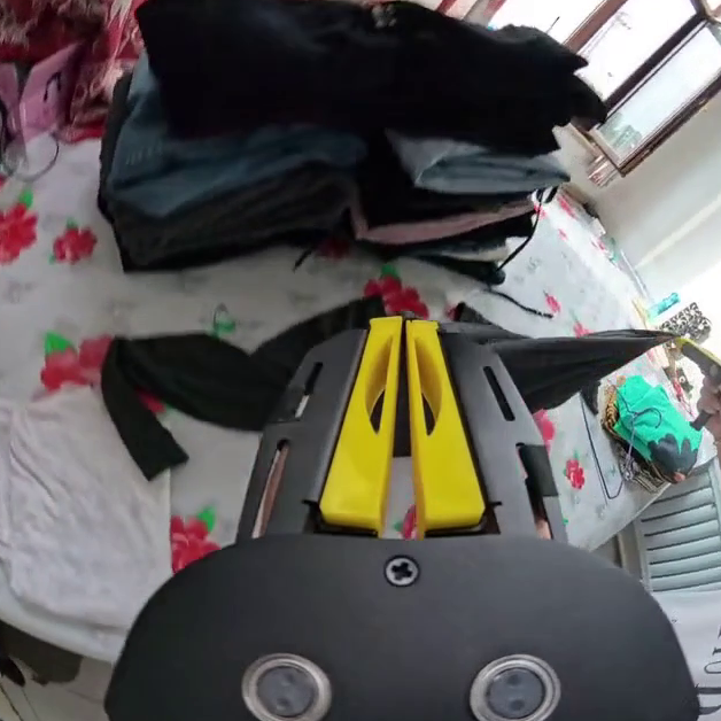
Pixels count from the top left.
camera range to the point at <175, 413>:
43.1 centimeters
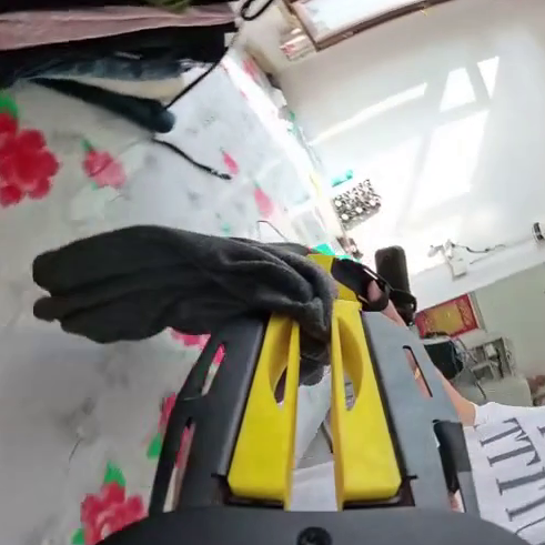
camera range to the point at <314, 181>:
211.6 centimeters
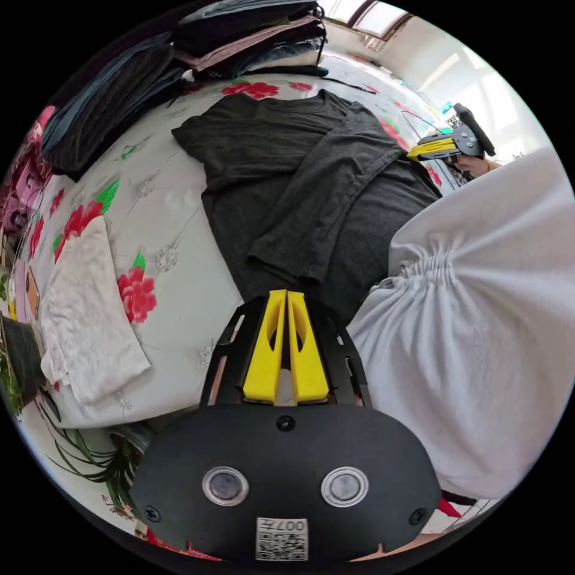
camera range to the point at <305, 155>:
24.3 centimeters
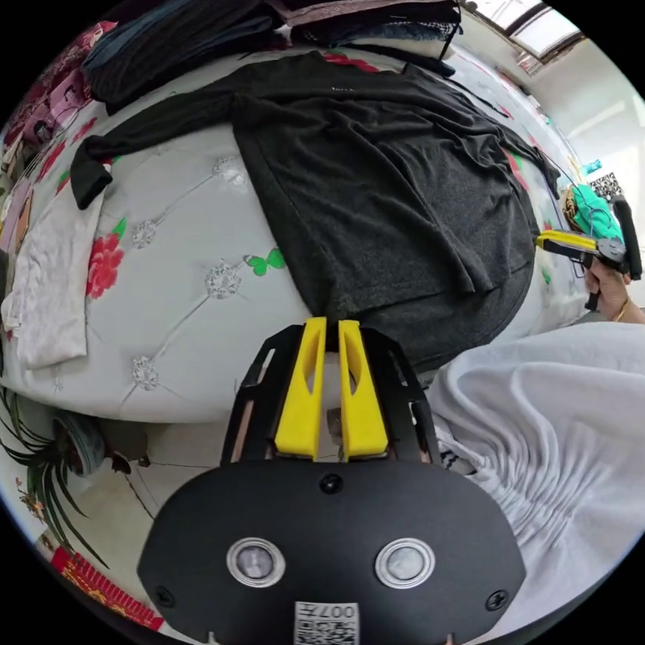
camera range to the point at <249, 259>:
19.4 centimeters
